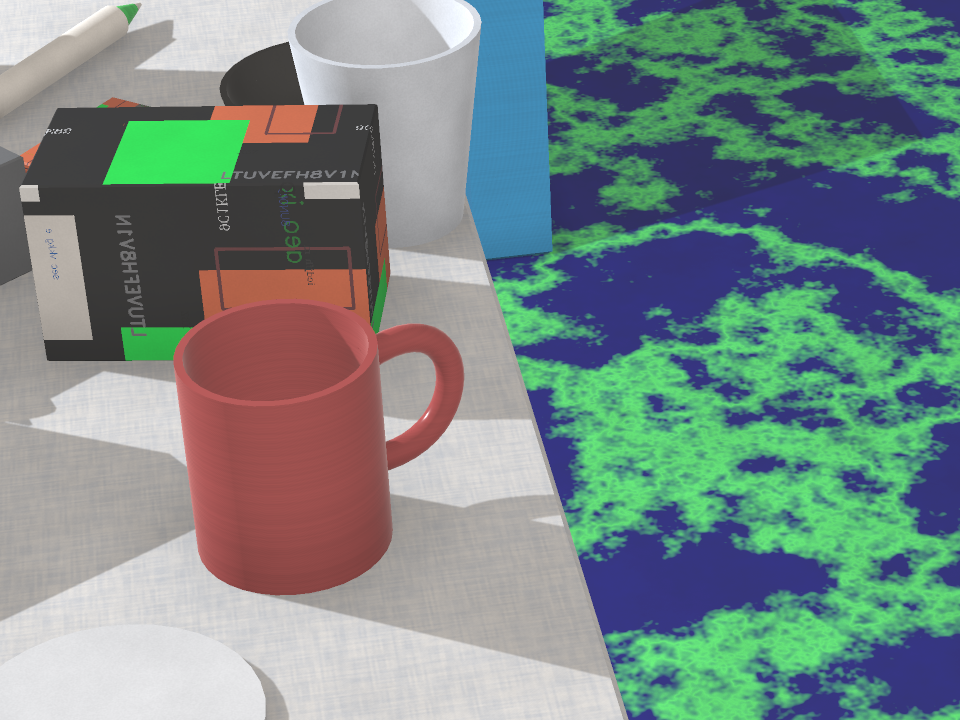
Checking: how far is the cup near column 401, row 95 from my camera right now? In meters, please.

approx. 1.002 m

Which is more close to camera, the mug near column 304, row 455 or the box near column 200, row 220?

the mug

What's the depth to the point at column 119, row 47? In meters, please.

approx. 1.231 m

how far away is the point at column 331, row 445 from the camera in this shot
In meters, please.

approx. 0.825 m

